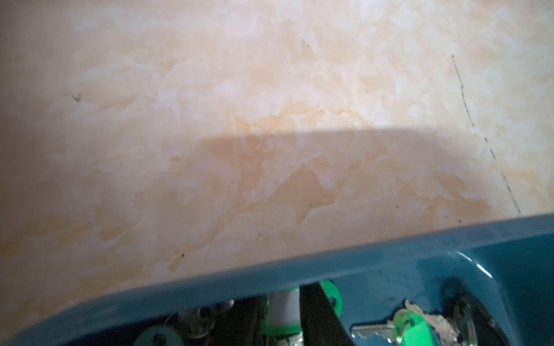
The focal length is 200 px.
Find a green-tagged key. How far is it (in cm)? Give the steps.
Pixel: (406, 330)
Opposite edges: (351, 327), (429, 327)
Span in the image = 429 - 351 = 78 px
True span ≈ 4.6 cm
Distance from the camera = focal length · true span / span in the image = 200 · 4.6 / 78 = 11.8 cm
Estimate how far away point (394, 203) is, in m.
0.13
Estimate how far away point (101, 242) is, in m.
0.10
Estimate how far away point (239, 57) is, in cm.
13.9
